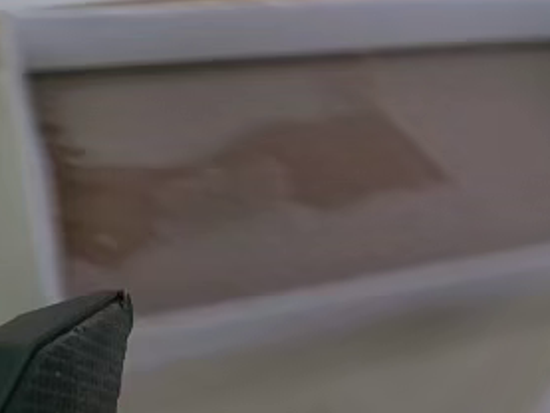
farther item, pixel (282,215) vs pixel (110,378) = pixel (282,215)
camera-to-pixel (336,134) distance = 216 mm
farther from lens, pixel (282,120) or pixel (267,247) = pixel (282,120)
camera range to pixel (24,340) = 77 mm
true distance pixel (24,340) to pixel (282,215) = 121 mm
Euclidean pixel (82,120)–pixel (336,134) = 67 mm
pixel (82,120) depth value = 199 mm
